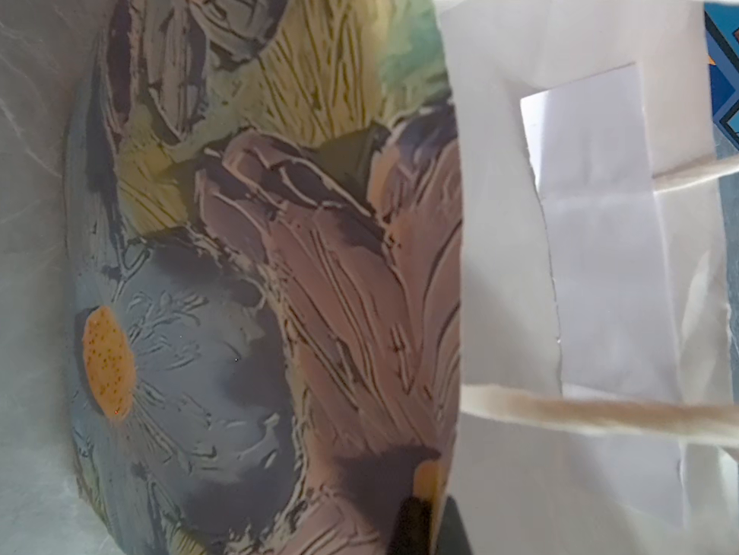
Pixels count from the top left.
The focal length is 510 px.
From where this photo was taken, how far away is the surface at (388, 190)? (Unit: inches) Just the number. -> 3.4
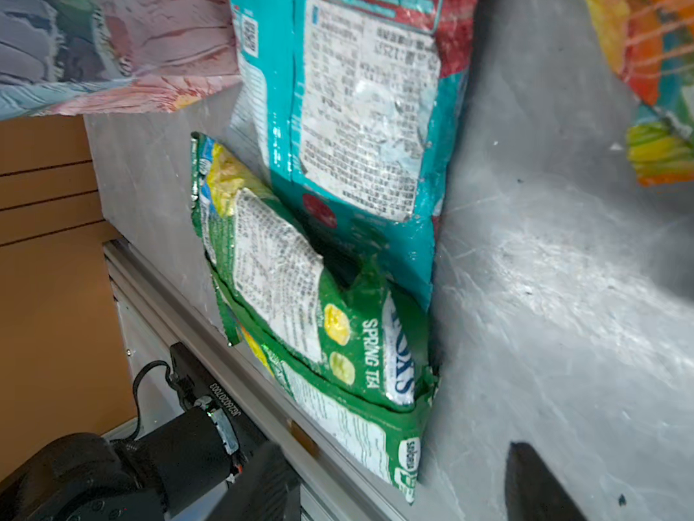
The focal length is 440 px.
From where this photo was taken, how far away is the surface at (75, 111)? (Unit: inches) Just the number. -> 8.6
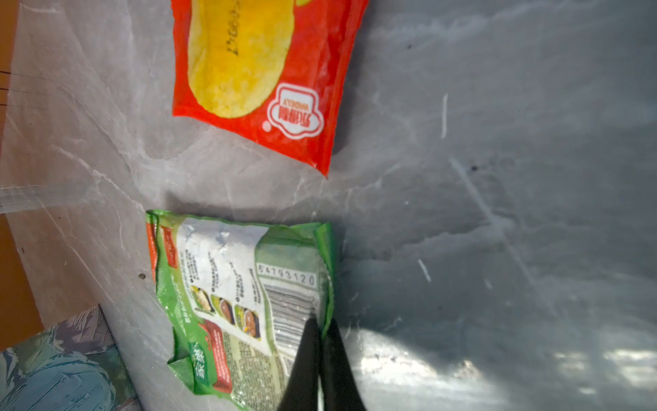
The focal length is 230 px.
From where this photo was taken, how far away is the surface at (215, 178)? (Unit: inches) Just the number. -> 5.0
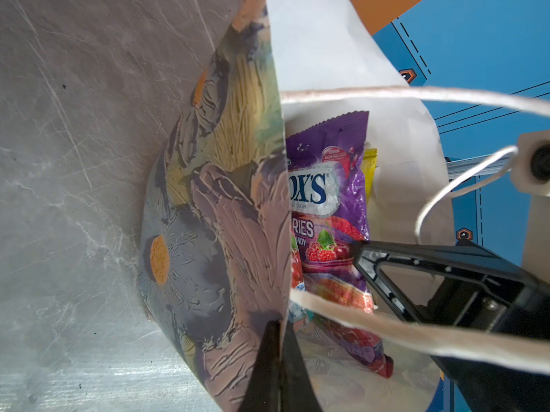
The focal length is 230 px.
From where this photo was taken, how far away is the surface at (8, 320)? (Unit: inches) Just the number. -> 8.3
